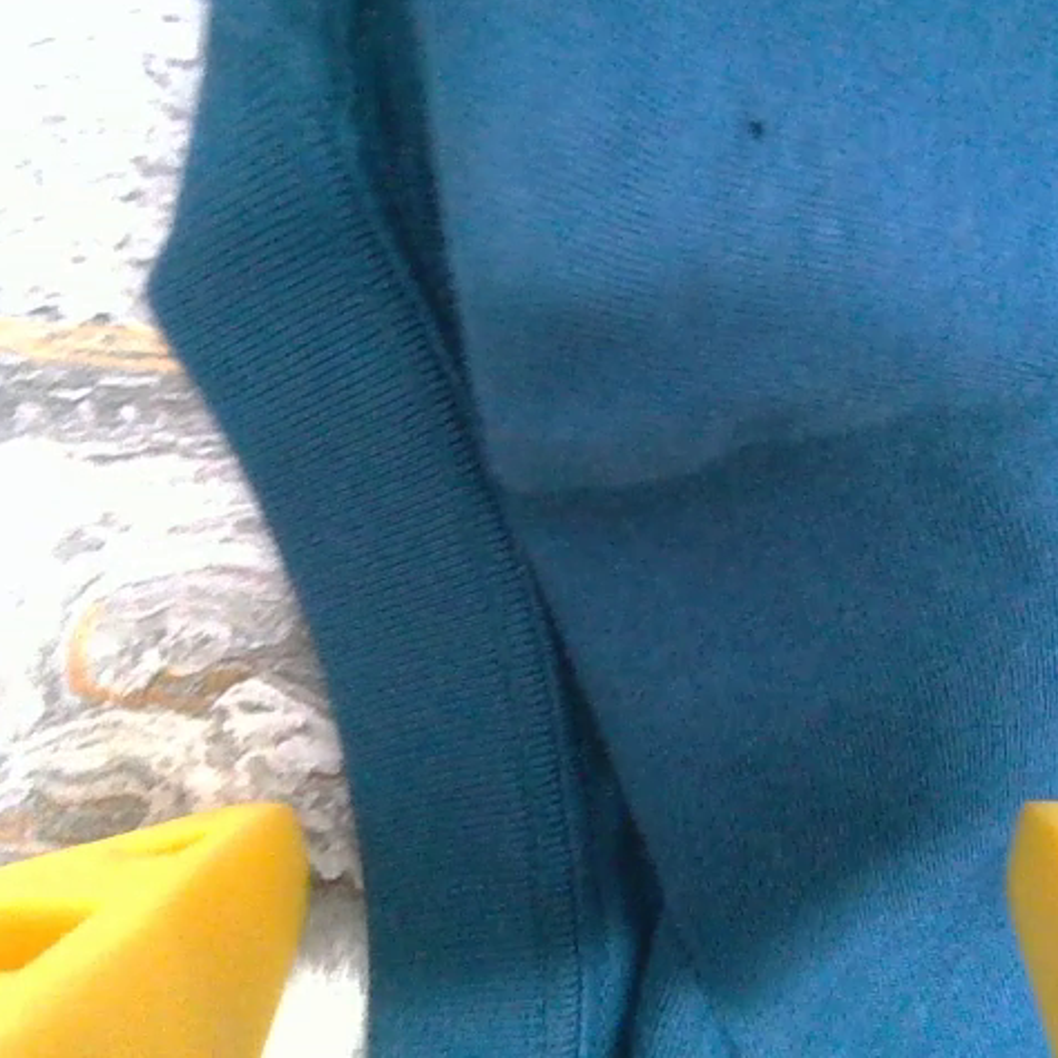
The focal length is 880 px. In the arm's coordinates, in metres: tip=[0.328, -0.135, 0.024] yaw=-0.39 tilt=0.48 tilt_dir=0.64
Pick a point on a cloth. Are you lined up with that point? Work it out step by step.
Cloth: pixel (782, 411)
Going straight down, the gripper lands at: (643, 835)
Error right in the image ≈ 0.014 m
Error up in the image ≈ 0.047 m
Image right, in the arm's axes = (cos(yaw), sin(yaw)) = (cos(-0.39), sin(-0.39)) = (0.925, -0.380)
Image up, in the arm's axes = (-sin(yaw), cos(yaw)) = (0.380, 0.925)
Move = error right · image right + error up · image up = 0.014 · (0.925, -0.380) + 0.047 · (0.380, 0.925) = (0.031, 0.038) m
Target = tip + move = (0.328, -0.135) + (0.031, 0.038) = (0.359, -0.097) m
Distance to move = √(0.031² + 0.038²) = 0.049 m
Lined up (within 0.02 m)? 0.049 ≥ 0.02, so no
